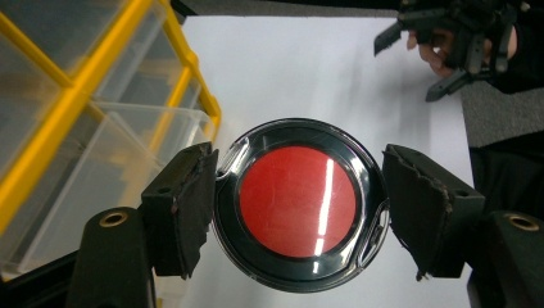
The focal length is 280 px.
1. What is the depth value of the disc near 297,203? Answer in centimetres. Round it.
9 cm.
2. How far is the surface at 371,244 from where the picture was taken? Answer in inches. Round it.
3 in.
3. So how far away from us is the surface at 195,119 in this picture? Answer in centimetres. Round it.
19 cm.
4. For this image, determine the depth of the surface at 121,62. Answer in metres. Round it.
0.22 m.
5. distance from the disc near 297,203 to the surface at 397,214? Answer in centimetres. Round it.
3 cm.
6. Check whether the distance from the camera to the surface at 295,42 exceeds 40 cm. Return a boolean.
True
